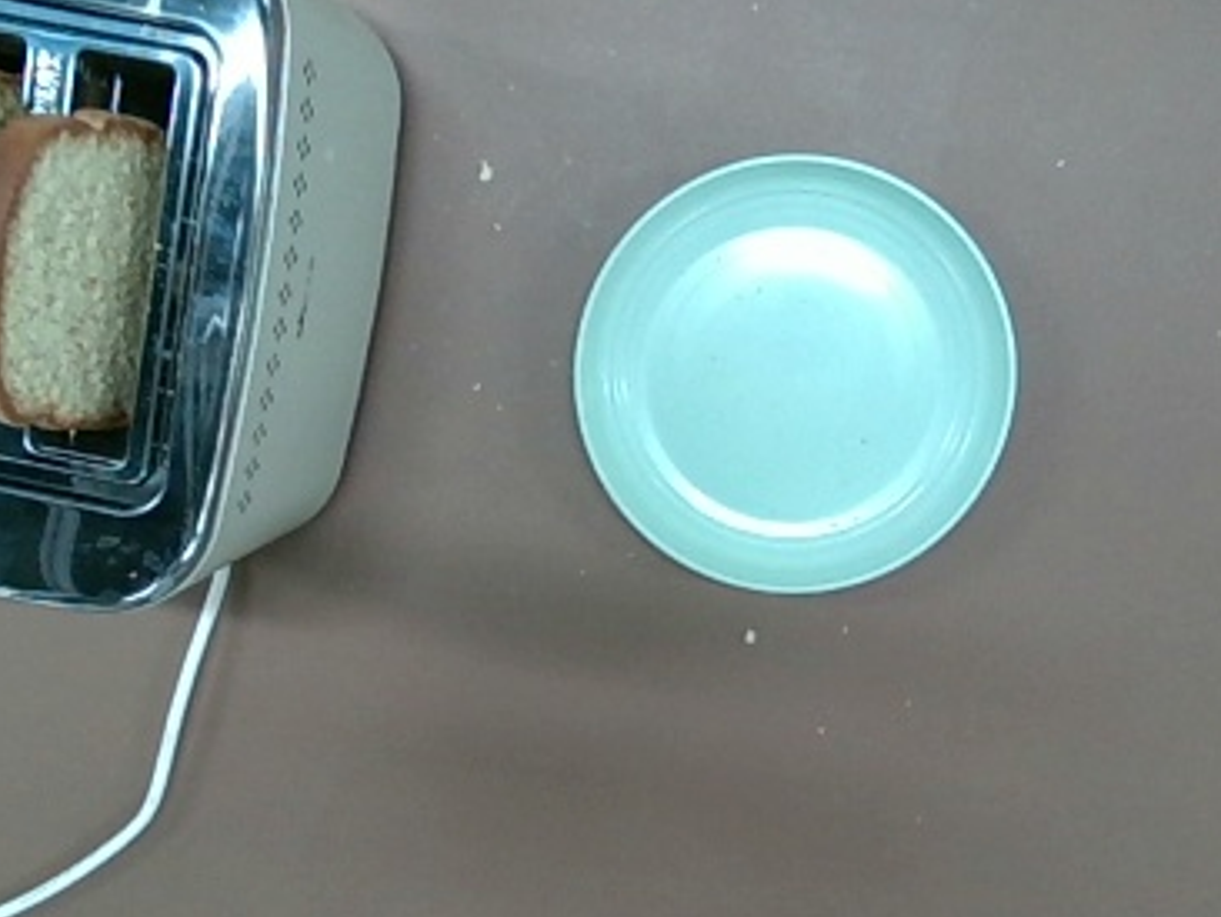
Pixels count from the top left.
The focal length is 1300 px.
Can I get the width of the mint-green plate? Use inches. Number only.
7.9
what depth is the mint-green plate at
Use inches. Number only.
23.7
